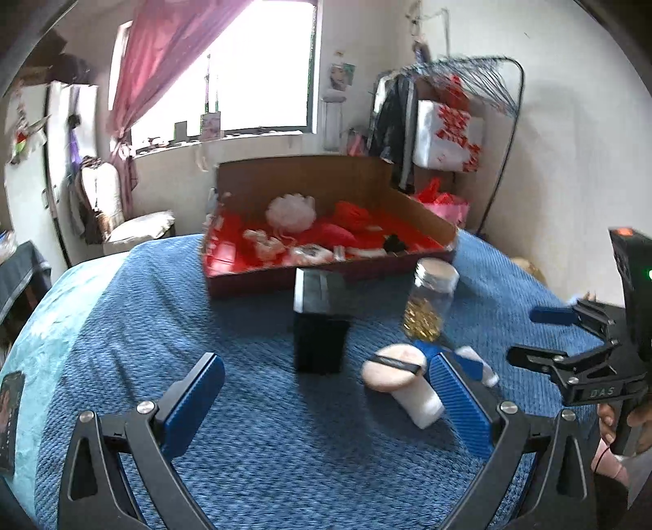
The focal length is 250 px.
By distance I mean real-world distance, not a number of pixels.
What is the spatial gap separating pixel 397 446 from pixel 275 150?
212.4 cm

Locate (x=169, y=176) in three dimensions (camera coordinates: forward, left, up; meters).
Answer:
(1.686, 1.341, 0.911)

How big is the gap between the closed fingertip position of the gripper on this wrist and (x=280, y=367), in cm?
10.9

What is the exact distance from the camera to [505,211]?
0.977 meters

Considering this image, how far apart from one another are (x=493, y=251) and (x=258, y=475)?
0.569 meters

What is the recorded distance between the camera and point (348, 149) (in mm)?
1888

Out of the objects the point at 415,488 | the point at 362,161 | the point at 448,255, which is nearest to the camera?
the point at 415,488

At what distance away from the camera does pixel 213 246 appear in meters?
0.341

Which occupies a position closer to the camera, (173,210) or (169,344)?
(169,344)

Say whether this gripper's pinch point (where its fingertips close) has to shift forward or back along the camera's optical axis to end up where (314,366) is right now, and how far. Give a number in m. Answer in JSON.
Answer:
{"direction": "forward", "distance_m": 0.081}

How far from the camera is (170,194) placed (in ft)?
5.768

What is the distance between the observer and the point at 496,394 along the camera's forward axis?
18.3 centimetres

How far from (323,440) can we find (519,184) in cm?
129.1

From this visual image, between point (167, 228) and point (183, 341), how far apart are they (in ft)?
5.560

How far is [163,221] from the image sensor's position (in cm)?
148.8

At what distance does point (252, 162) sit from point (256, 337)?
1.188ft

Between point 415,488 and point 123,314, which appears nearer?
point 415,488

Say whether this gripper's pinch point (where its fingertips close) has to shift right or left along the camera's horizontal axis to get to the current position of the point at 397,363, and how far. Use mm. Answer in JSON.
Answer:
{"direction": "right", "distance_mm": 61}

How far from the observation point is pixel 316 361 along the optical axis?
209 millimetres

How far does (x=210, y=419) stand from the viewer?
16.4 cm

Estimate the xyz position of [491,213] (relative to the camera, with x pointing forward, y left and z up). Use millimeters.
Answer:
(1066, -868, 367)

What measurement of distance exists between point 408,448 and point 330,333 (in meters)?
0.113

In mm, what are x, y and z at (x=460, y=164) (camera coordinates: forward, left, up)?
(1006, -664, 588)

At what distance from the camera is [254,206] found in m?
0.490

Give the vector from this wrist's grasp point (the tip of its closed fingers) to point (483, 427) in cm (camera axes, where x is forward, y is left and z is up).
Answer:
(-7.3, -4.9, -1.1)

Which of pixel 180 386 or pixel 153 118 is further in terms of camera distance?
pixel 153 118

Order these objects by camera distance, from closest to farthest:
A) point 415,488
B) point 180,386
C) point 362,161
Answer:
1. point 180,386
2. point 415,488
3. point 362,161
